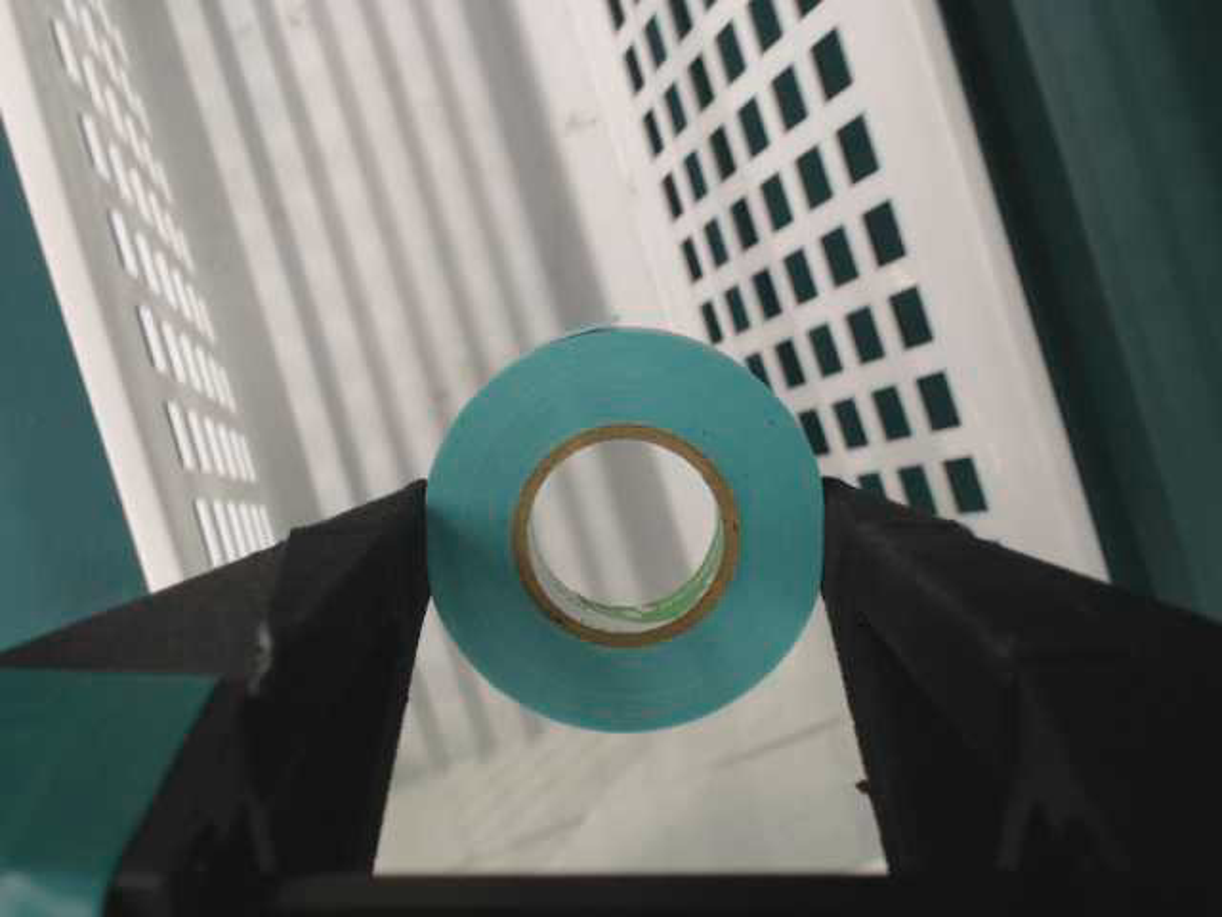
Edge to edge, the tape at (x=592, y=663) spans 4.7 cm.
